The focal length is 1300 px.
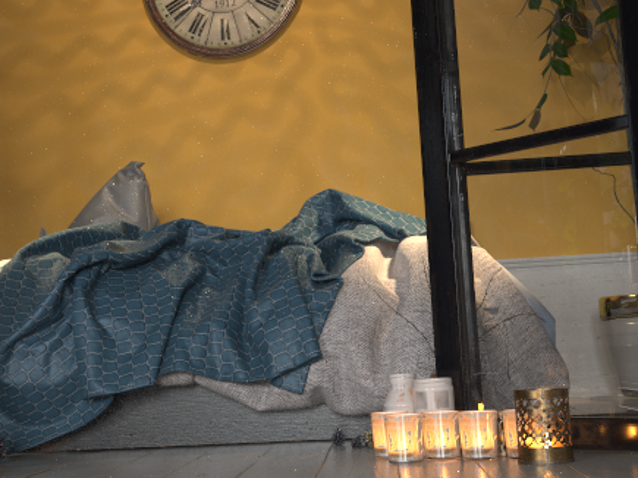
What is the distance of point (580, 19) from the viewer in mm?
2722

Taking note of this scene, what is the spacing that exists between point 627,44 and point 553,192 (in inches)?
13.5

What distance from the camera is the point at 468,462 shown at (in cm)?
264

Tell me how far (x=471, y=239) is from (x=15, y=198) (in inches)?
131

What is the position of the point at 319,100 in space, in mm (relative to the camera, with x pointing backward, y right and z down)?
(-5744, -2, -612)

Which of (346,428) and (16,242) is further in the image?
(16,242)

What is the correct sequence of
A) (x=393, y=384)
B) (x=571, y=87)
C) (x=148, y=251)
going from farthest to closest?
1. (x=148, y=251)
2. (x=393, y=384)
3. (x=571, y=87)

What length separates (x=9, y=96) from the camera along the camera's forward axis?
229 inches

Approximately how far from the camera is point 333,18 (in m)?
5.77

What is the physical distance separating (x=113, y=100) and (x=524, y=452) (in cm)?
366

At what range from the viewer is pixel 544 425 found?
2.52 metres

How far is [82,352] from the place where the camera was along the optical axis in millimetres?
3372

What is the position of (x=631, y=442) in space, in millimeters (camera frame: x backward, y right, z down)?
(-2602, 608, 397)

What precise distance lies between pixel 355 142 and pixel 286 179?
34 cm

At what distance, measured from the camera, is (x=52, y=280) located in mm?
3591

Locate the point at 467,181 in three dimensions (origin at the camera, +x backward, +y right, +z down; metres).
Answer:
(-2.95, 0.33, -0.13)

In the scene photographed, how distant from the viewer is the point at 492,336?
289cm

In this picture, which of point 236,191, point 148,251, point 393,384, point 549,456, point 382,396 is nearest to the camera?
point 549,456

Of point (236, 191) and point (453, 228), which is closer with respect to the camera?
point (453, 228)

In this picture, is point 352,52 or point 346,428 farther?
point 352,52

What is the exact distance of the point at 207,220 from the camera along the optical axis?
5.72 meters

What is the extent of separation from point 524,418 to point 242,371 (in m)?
0.95

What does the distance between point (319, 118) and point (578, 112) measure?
307 cm
